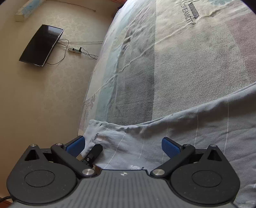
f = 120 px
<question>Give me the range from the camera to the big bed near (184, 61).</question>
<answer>around 0.17 metres</answer>
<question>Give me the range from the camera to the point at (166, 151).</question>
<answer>around 0.12 metres</answer>
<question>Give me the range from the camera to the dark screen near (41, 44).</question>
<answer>around 1.22 metres</answer>
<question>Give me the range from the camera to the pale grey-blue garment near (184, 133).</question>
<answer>around 0.14 metres</answer>
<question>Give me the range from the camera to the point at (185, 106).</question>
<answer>around 0.15 metres</answer>
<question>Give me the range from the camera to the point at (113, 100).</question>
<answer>around 0.40 metres</answer>
